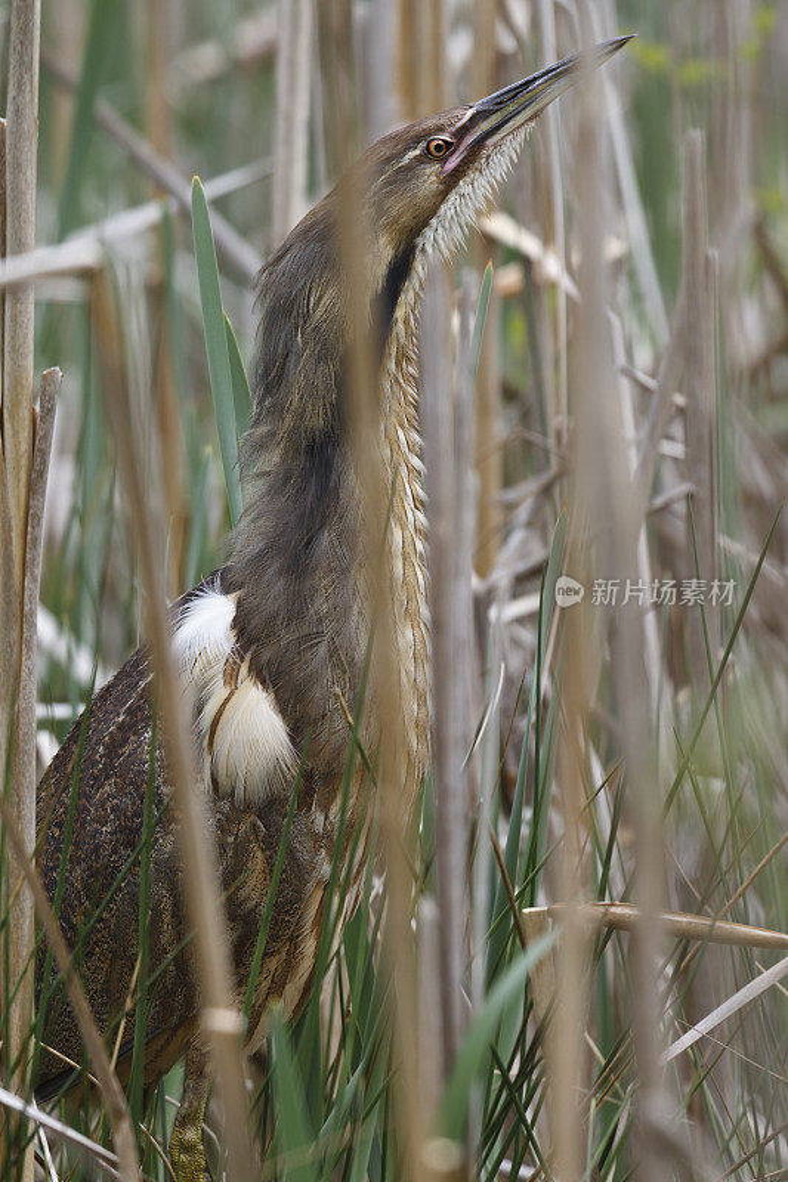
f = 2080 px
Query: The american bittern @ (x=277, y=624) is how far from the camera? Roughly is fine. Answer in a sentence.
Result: The distance between the lens and the american bittern @ (x=277, y=624) is 34 in.
